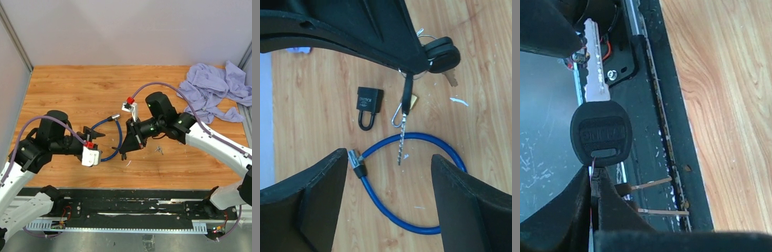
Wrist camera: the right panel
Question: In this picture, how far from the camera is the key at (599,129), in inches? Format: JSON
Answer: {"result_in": 5.4}

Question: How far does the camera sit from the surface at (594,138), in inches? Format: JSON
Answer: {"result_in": 5.4}

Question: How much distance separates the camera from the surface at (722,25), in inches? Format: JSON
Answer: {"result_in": 14.5}

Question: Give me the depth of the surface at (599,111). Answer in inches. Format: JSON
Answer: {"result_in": 5.4}

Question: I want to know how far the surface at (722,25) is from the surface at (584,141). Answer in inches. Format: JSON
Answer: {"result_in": 11.0}

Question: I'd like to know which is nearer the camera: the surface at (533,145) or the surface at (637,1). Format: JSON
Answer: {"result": "surface at (637,1)"}

